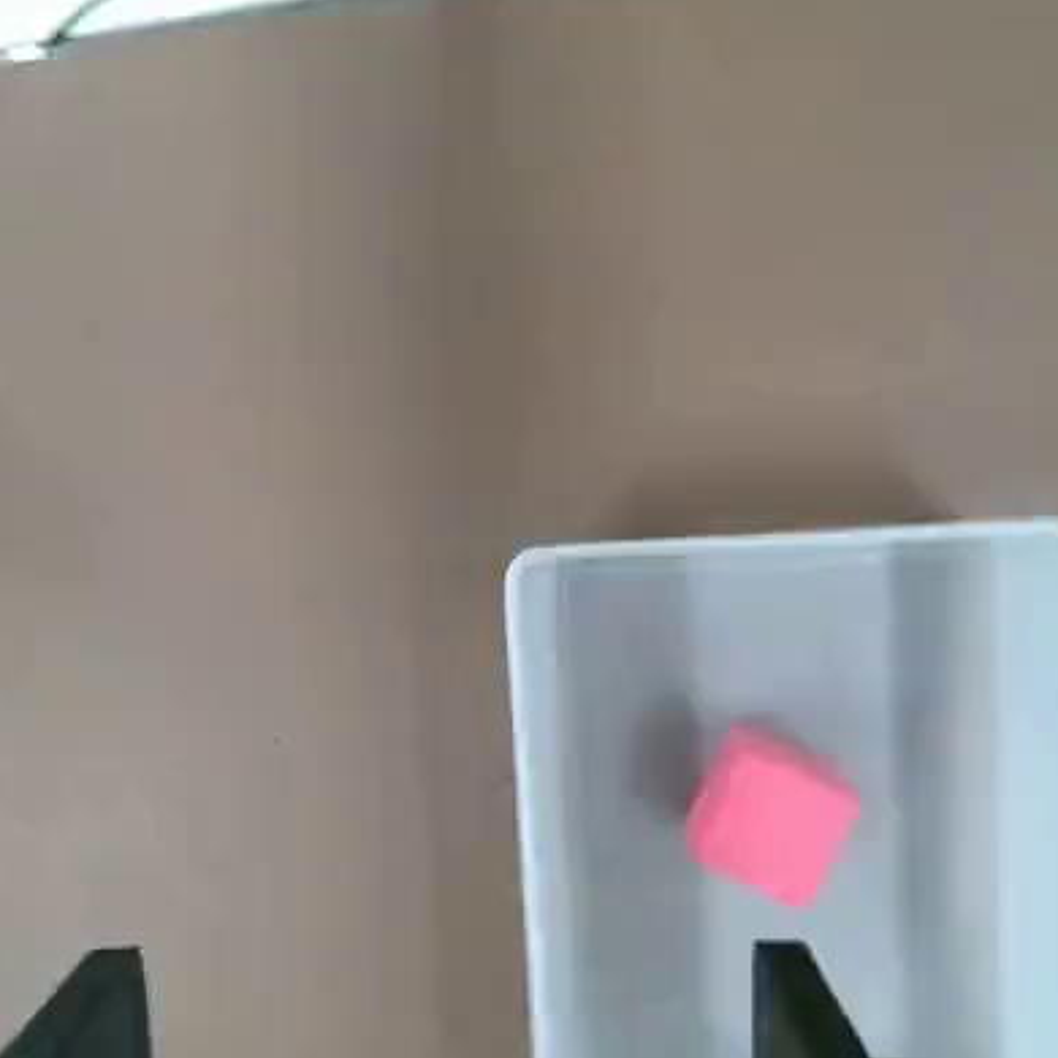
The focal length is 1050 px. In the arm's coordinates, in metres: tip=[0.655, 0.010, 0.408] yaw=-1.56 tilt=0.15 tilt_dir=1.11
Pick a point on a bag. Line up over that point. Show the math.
Bag: at (769, 812)
Where the gripper would land: (604, 652)
Gap right in the image ≈ 0.078 m
Gap up in the image ≈ -0.067 m
Image right, in the arm's axes = (cos(yaw), sin(yaw)) = (cos(-1.56), sin(-1.56)) = (0.011, -1.000)
Image up, in the arm's axes = (-sin(yaw), cos(yaw)) = (1.000, 0.011)
Move = gap right * image right + gap up * image up = 0.078 * (0.011, -1.000) + (-0.067) * (1.000, 0.011) = (-0.066, -0.079) m
Goal = tip + move = (0.655, 0.010) + (-0.066, -0.079) = (0.589, -0.069) m
Length of the move = sqrt((-0.066)^2 + (-0.079)^2) = 0.103 m
Lined up to begin with (within 0.02 m)? 0.103 >= 0.02, so no
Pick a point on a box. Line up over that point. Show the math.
Box: at (541, 744)
Where the gripper would land: (604, 652)
Gap right in the image ≈ -0.025 m
Gap up in the image ≈ -0.035 m
Image right, in the arm's axes = (cos(yaw), sin(yaw)) = (cos(-1.56), sin(-1.56)) = (0.011, -1.000)
Image up, in the arm's axes = (-sin(yaw), cos(yaw)) = (1.000, 0.011)
Move = gap right * image right + gap up * image up = -0.025 * (0.011, -1.000) + (-0.035) * (1.000, 0.011) = (-0.035, 0.025) m
Goal = tip + move = (0.655, 0.010) + (-0.035, 0.025) = (0.620, 0.035) m
Length of the move = sqrt((-0.035)^2 + 0.025^2) = 0.043 m
Lined up to begin with (within 0.02 m)? 0.043 >= 0.02, so no
